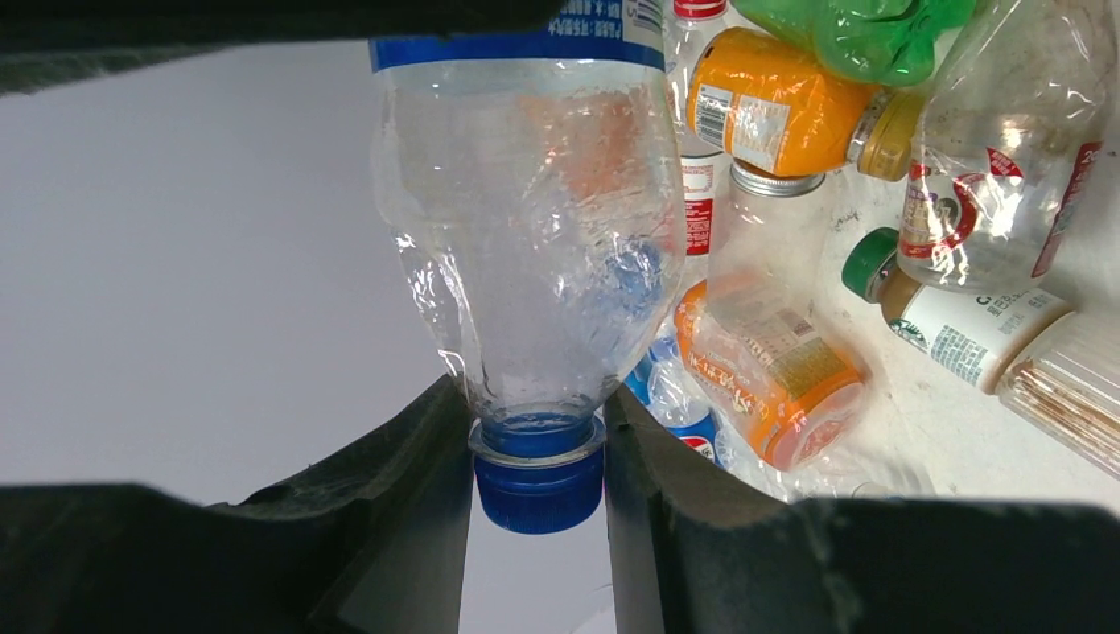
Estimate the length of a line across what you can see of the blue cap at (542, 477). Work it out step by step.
Physical size ≈ 2.4 cm
Opposite edges: (476, 481), (603, 474)
Size in the image = sqrt((603 - 476)^2 + (481 - 474)^2) = 127 px
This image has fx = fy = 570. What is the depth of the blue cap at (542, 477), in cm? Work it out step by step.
Depth = focal length * physical size / size in the image = 570 * 2.4 / 127 = 10.8 cm
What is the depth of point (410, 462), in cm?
8.8
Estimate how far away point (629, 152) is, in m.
0.089
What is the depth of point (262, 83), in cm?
64.5
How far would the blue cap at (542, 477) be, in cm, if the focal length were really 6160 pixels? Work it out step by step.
Depth = focal length * physical size / size in the image = 6160 * 2.4 / 127 = 116.4 cm
